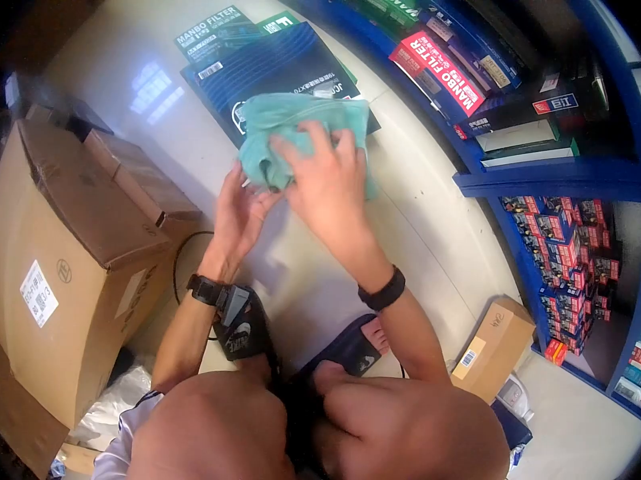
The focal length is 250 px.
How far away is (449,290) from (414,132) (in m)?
0.421

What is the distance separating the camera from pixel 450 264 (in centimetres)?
58.7

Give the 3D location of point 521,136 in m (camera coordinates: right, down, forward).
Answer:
(0.424, -0.224, 0.353)

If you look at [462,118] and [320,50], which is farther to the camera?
[462,118]

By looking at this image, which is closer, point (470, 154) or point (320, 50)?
point (320, 50)

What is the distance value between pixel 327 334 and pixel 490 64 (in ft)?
2.127

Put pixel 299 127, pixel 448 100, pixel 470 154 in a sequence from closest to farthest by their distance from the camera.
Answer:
pixel 299 127 → pixel 448 100 → pixel 470 154

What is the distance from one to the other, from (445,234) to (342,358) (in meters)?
0.397

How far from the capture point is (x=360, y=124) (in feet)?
1.114

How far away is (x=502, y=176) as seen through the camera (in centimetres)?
42.1

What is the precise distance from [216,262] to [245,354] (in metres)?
0.224

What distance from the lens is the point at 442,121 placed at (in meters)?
0.425

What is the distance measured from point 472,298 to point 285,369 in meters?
0.551

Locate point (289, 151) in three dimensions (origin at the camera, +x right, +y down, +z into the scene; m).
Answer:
(-0.035, -0.102, 0.271)

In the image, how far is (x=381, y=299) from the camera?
0.303 m

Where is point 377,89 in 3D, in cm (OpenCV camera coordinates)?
(13.7, -36.3, 50.1)

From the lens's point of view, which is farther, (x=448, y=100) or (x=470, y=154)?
(x=470, y=154)

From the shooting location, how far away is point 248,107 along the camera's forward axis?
0.294 meters

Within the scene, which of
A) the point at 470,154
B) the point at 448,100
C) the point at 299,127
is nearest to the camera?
the point at 299,127

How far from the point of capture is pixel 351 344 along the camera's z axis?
1.742 ft

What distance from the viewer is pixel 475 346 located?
0.569 meters

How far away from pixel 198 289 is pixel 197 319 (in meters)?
0.044

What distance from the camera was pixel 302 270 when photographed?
531 millimetres
